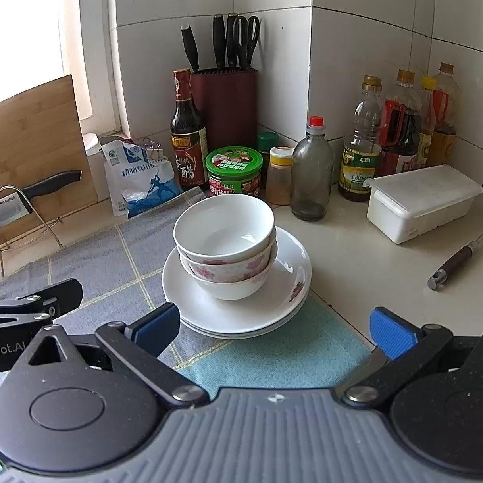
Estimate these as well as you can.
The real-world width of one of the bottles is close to 7.2cm.
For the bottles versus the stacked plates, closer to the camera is the stacked plates.
